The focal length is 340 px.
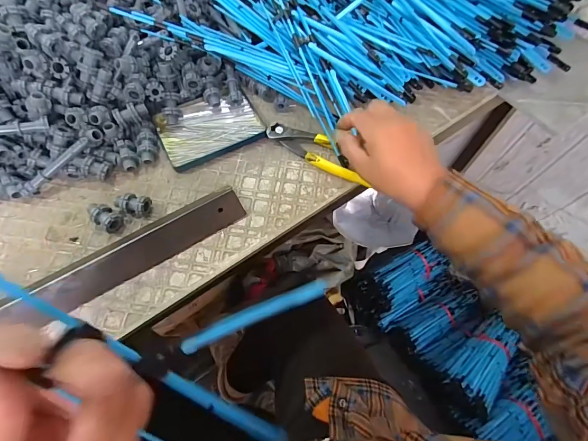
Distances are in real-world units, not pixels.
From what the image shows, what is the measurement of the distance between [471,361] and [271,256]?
0.59m

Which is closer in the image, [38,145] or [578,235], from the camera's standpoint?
[38,145]

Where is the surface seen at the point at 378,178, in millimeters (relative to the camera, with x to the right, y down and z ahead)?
(83, -41, 338)

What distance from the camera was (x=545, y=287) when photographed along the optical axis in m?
0.28

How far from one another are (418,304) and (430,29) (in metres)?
0.80

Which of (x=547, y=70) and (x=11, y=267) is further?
(x=547, y=70)

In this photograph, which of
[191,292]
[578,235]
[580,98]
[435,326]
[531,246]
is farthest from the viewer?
[435,326]

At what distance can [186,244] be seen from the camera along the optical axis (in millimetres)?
383

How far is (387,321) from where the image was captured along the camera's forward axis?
988 mm

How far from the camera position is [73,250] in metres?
0.38

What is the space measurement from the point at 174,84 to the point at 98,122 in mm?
108

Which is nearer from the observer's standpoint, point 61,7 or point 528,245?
point 528,245

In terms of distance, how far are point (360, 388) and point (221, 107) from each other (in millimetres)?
432

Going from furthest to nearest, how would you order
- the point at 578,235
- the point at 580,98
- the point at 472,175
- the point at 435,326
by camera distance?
the point at 435,326 > the point at 472,175 > the point at 578,235 > the point at 580,98

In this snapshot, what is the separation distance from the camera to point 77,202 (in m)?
0.41

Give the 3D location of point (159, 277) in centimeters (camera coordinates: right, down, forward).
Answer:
(-14.4, 6.2, 37.1)

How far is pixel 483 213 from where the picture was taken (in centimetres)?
29.8

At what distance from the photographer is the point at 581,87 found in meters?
0.49

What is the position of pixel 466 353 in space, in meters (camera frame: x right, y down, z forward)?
(0.440, 0.339, 0.877)

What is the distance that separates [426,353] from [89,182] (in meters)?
0.94

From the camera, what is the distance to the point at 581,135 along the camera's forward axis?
24.06 inches

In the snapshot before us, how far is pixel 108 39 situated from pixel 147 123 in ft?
0.34

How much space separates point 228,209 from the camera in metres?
0.39
